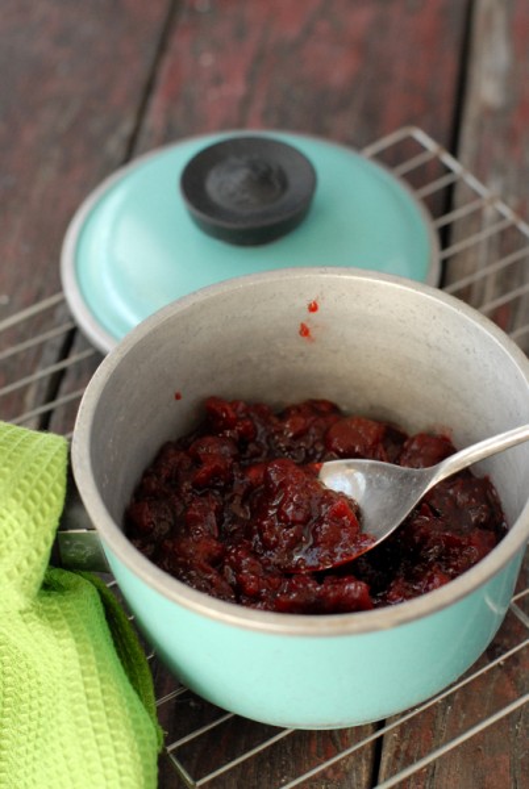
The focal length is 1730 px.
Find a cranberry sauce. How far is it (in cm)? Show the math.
Position in the image: (294, 521)
Endpoints: (133, 497), (504, 531)
Size in pixels = sqrt((504 - 133)^2 + (531 - 497)^2) = 373 px
Real size ≈ 13.9 cm
Depth = focal length * real size / size in pixels = 1730 * 13.9 / 373 = 64.5 cm
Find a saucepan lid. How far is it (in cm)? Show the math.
Position in the image: (234, 224)
Endpoints: (63, 253), (413, 195)
Size in pixels = sqrt((413 - 63)^2 + (253 - 195)^2) = 355 px
Real size ≈ 15.6 cm
Depth = focal length * real size / size in pixels = 1730 * 15.6 / 355 = 76.0 cm
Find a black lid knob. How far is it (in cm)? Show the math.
Position in the image: (248, 188)
Endpoints: (182, 192), (315, 186)
Size in pixels = sqrt((315 - 182)^2 + (192 - 186)^2) = 133 px
Real size ≈ 5.7 cm
Depth = focal length * real size / size in pixels = 1730 * 5.7 / 133 = 74.1 cm
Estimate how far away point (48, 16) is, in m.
0.961
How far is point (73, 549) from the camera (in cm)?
63.9
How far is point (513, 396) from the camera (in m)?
0.631
